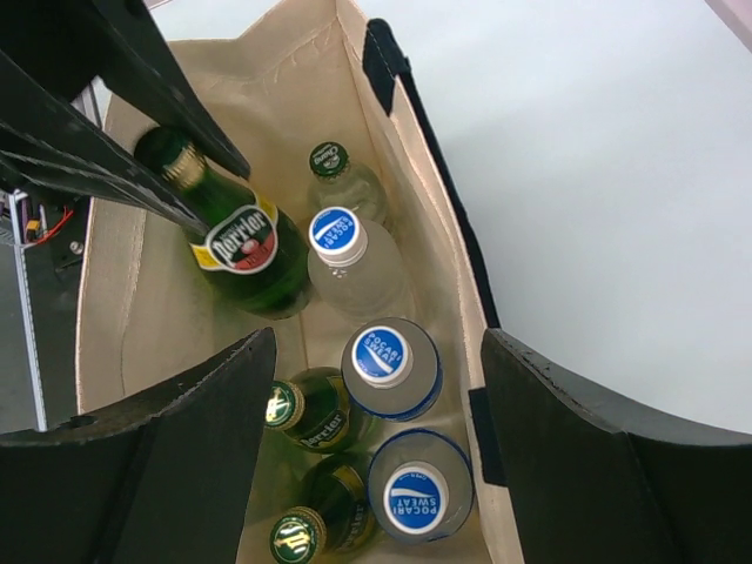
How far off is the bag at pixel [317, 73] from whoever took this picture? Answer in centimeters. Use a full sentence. The bag at pixel [317, 73] lies at roughly 29.4 centimeters from the camera.
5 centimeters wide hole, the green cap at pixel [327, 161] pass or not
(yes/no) Yes.
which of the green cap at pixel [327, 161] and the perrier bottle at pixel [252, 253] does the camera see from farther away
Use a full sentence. Out of the green cap at pixel [327, 161] and the perrier bottle at pixel [252, 253], the one further from the camera is the green cap.
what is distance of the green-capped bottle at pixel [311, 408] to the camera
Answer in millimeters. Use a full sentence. The estimated depth of the green-capped bottle at pixel [311, 408] from the camera is 292 millimeters.
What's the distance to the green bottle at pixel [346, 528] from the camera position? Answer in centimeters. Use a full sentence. Looking through the camera, the green bottle at pixel [346, 528] is about 28.2 centimeters away.
